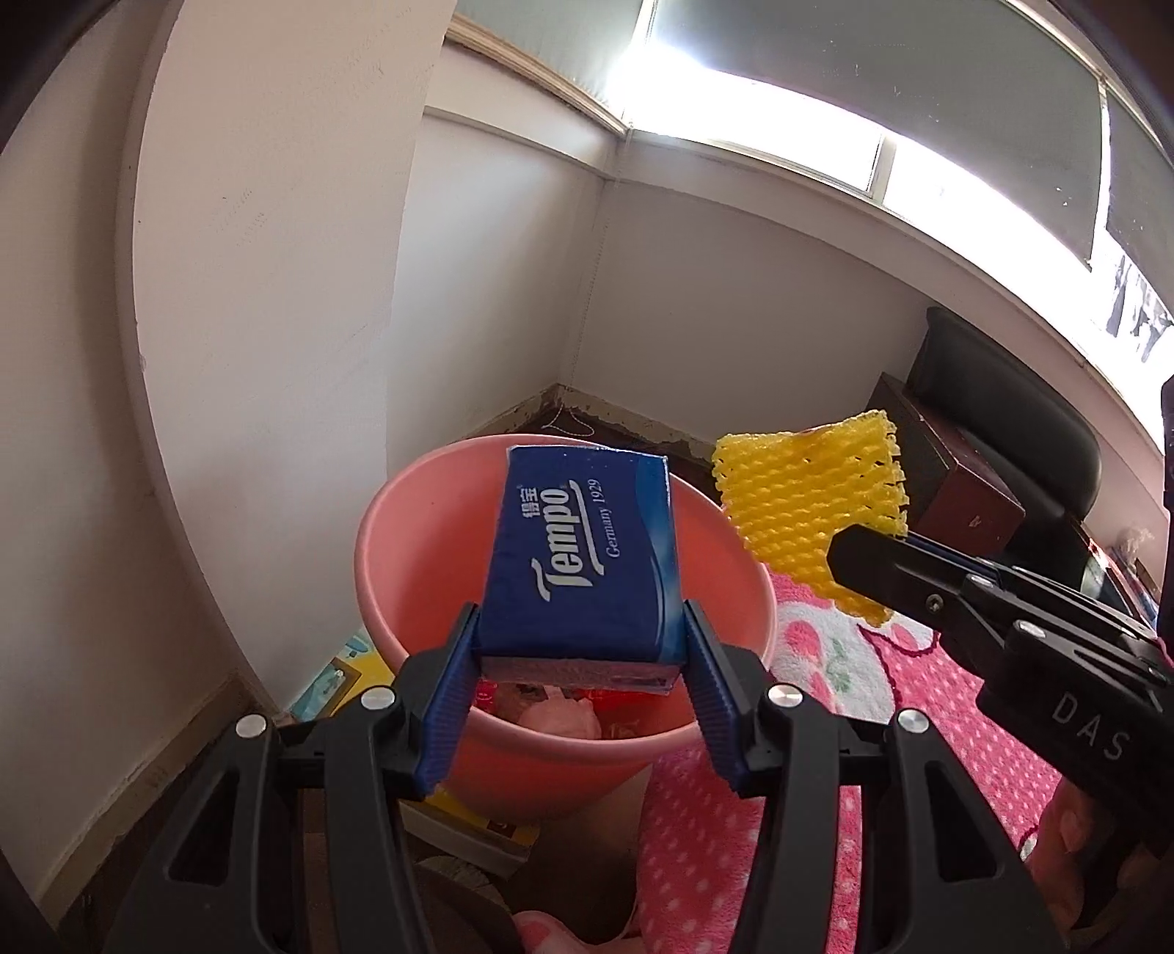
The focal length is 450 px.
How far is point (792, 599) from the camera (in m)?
0.271
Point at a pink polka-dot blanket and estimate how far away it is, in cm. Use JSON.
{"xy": [698, 836], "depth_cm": 18.0}
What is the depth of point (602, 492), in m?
0.136
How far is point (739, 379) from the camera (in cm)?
130.5
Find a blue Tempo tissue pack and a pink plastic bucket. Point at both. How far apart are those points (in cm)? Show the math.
Blue Tempo tissue pack: pixel (580, 607), depth ≈ 11.0 cm
Pink plastic bucket: pixel (425, 534), depth ≈ 27.6 cm
Difference in the image plane ≈ 10.0 cm
Depth difference = 27.6 - 11.0 = 16.6 cm
Straight-line distance = √(difference in the image plane² + depth difference²) = √(10.0² + 16.6²) = 19.4 cm
